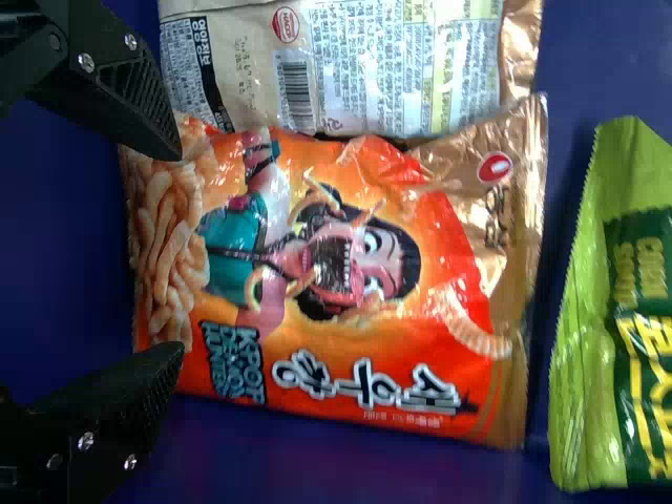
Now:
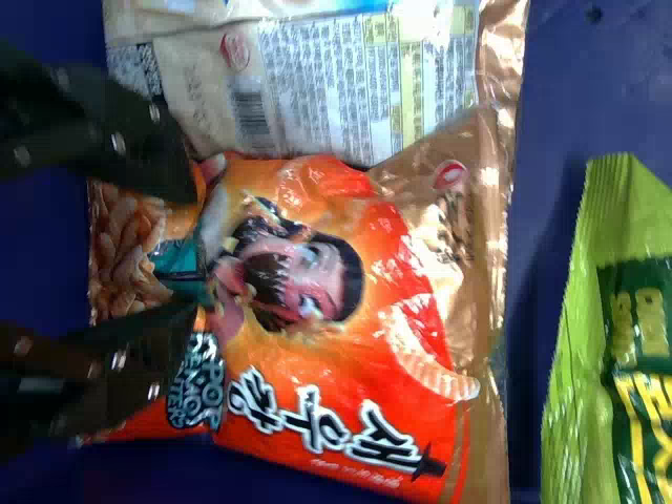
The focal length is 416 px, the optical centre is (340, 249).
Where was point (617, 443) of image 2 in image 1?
[618, 379]
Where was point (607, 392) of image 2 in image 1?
[610, 334]
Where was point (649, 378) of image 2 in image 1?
[648, 319]
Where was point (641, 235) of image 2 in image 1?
[643, 191]
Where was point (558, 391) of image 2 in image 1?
[565, 336]
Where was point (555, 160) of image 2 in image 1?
[566, 126]
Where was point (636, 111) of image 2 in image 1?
[645, 79]
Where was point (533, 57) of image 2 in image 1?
[546, 30]
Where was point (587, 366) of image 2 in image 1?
[592, 312]
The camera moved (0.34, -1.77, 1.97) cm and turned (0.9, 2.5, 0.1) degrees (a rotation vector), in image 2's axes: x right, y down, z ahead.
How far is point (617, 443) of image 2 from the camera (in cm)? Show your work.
Match in image 1: (618, 379)
Lens distortion: small
Without the rotation = (618, 379) rotated by (-0.9, -2.5, -0.1) degrees = (594, 382)
Shift in y = 382 - 443 = -61 px
Pixels from centre = 382 - 249 = 133 px
Depth = (focal length · move down - pixels from centre · move ahead) / shift = (416 · (-1.77) - 133 · 1.97) / (-61) = (-736.32 - 262.01) / (-61) = -998.33 / (-61) = 16.4 cm
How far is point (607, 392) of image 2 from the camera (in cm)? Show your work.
Match in image 1: (610, 334)
Lens distortion: small
Without the rotation = (610, 334) rotated by (-0.9, -2.5, -0.1) degrees = (586, 338)
Shift in y = 338 - 392 = -54 px
Pixels from centre = 338 - 249 = 89 px
Depth = (focal length · move down - pixels from centre · move ahead) / shift = (416 · (-1.77) - 89 · 1.97) / (-54) = (-736.32 - 175.33) / (-54) = -911.65 / (-54) = 16.9 cm
